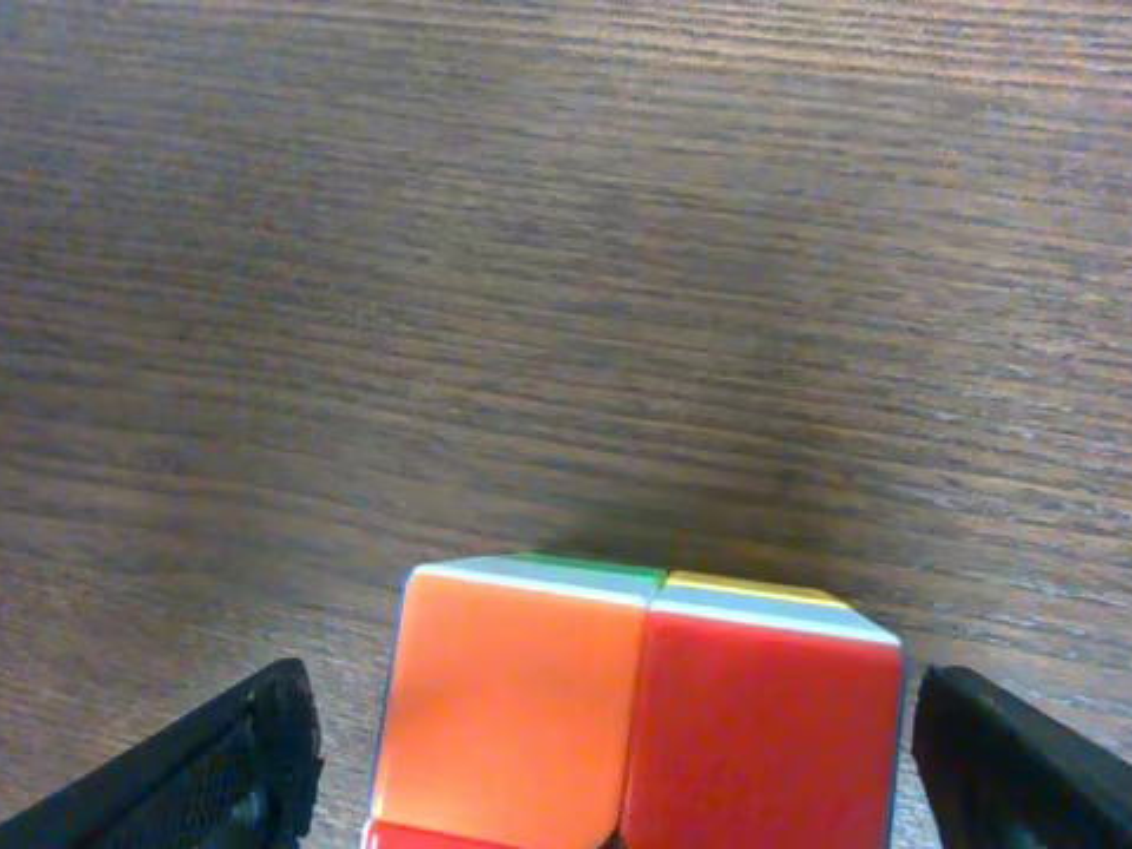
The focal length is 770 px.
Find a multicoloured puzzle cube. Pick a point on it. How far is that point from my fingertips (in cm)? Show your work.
Where the fingertips would meet: at (623, 702), depth ≈ 9.5 cm
Multicoloured puzzle cube: at (649, 706), depth ≈ 7.2 cm
Ahead = object depth − fingertip depth = 7.2 − 9.5 = -2.3 cm
Right of the fingertips ≈ 0.2 cm
Down from the fingertips ≈ -0.8 cm
Total distance = √(ahead² + right² + down²) = √((-2.3)² + 0.2² + (-0.8)²) = 2.4 cm
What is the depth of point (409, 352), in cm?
13.3
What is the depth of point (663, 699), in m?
0.07
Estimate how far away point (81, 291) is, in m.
0.14
